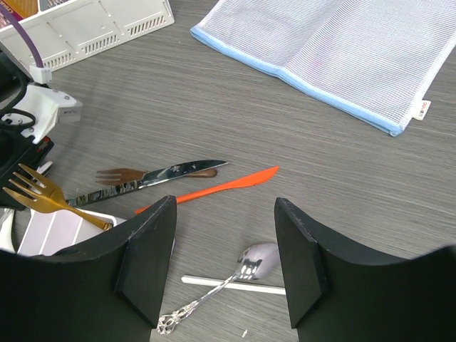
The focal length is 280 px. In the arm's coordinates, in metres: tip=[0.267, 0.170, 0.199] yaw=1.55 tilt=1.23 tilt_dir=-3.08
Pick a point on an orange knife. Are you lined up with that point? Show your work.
Orange knife: pixel (263, 176)
Going straight down, the gripper lands at: (259, 240)
Error right in the image ~ 0.007 m
Error up in the image ~ 0.075 m
Image right, in the arm's axes = (cos(yaw), sin(yaw)) = (cos(1.55), sin(1.55)) = (0.021, 1.000)
Image up, in the arm's axes = (-sin(yaw), cos(yaw)) = (-1.000, 0.021)
Move = error right * image right + error up * image up = 0.007 * (0.021, 1.000) + 0.075 * (-1.000, 0.021) = (-0.075, 0.009) m
New position = tip + move = (0.267, 0.170) + (-0.075, 0.009) = (0.192, 0.179) m
Distance to move = sqrt((-0.075)**2 + 0.009**2) = 0.076 m
Lined up (within 0.02 m)? 0.076 >= 0.02, so no
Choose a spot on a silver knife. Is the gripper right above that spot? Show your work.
Silver knife: pixel (155, 177)
Going straight down, the gripper lands at: (259, 240)
Error right in the image ~ -0.129 m
Error up in the image ~ 0.077 m
Image right, in the arm's axes = (cos(yaw), sin(yaw)) = (cos(1.55), sin(1.55)) = (0.021, 1.000)
Image up, in the arm's axes = (-sin(yaw), cos(yaw)) = (-1.000, 0.021)
Move = error right * image right + error up * image up = -0.129 * (0.021, 1.000) + 0.077 * (-1.000, 0.021) = (-0.080, -0.127) m
New position = tip + move = (0.267, 0.170) + (-0.080, -0.127) = (0.187, 0.043) m
Distance to move = sqrt((-0.080)**2 + (-0.127)**2) = 0.150 m
Lined up (within 0.02 m)? 0.150 >= 0.02, so no
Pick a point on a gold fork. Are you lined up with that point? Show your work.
Gold fork: pixel (48, 199)
Going straight down, the gripper lands at: (259, 240)
Error right in the image ~ -0.142 m
Error up in the image ~ 0.015 m
Image right, in the arm's axes = (cos(yaw), sin(yaw)) = (cos(1.55), sin(1.55)) = (0.021, 1.000)
Image up, in the arm's axes = (-sin(yaw), cos(yaw)) = (-1.000, 0.021)
Move = error right * image right + error up * image up = -0.142 * (0.021, 1.000) + 0.015 * (-1.000, 0.021) = (-0.018, -0.142) m
New position = tip + move = (0.267, 0.170) + (-0.018, -0.142) = (0.249, 0.028) m
Distance to move = sqrt((-0.018)**2 + (-0.142)**2) = 0.143 m
Lined up (within 0.02 m)? 0.143 >= 0.02, so no
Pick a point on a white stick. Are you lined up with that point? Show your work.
White stick: pixel (189, 279)
Going straight down, the gripper lands at: (259, 240)
Error right in the image ~ -0.080 m
Error up in the image ~ -0.044 m
Image right, in the arm's axes = (cos(yaw), sin(yaw)) = (cos(1.55), sin(1.55)) = (0.021, 1.000)
Image up, in the arm's axes = (-sin(yaw), cos(yaw)) = (-1.000, 0.021)
Move = error right * image right + error up * image up = -0.080 * (0.021, 1.000) + (-0.044) * (-1.000, 0.021) = (0.042, -0.081) m
New position = tip + move = (0.267, 0.170) + (0.042, -0.081) = (0.309, 0.089) m
Distance to move = sqrt(0.042**2 + (-0.081)**2) = 0.091 m
Lined up (within 0.02 m)? 0.091 >= 0.02, so no
